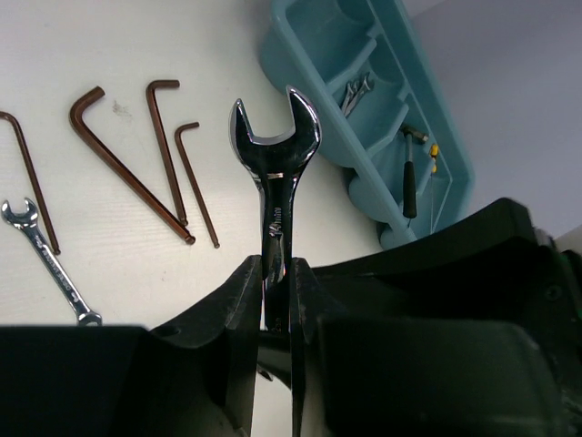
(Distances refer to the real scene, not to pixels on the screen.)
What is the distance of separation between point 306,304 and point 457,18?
0.86m

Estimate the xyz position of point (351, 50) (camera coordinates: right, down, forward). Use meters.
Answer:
(0.098, -0.267, 0.544)

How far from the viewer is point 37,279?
0.30 m

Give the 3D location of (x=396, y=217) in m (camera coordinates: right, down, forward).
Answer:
(0.159, -0.011, 0.524)

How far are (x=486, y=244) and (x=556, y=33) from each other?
72.4 centimetres

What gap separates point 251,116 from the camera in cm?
46.6

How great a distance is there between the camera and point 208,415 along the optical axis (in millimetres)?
64

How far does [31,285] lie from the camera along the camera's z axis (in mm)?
295

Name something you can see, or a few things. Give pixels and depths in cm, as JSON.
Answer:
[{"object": "table", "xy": [118, 36], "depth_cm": 35.6}]

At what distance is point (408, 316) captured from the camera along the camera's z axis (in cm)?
16.5

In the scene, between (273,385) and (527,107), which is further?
(527,107)

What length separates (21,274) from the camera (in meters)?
0.29

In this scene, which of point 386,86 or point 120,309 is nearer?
point 120,309

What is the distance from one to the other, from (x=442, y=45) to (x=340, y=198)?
1.522 feet

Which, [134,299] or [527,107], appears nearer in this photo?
[134,299]

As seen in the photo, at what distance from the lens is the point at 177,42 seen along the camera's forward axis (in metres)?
0.40

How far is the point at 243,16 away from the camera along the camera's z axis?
1.530ft

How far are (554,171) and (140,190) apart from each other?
703mm
